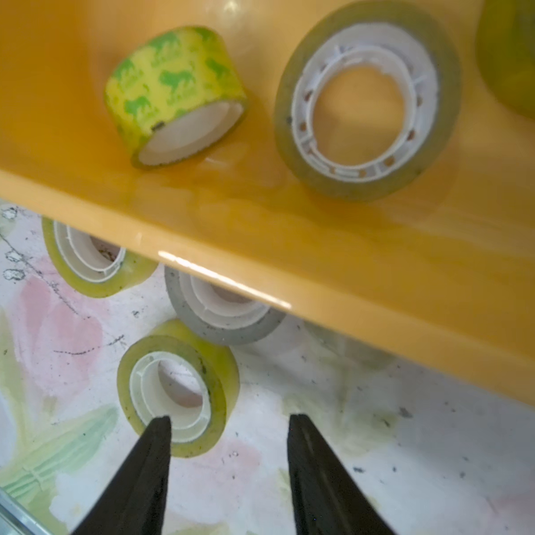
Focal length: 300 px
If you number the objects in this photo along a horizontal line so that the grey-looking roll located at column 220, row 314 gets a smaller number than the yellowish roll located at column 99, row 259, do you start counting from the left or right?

right

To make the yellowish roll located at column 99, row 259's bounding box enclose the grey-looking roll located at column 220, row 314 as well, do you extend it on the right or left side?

right

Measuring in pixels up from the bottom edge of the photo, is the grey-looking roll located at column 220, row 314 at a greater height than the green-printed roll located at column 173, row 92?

no

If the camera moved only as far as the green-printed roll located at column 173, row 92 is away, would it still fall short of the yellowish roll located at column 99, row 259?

yes

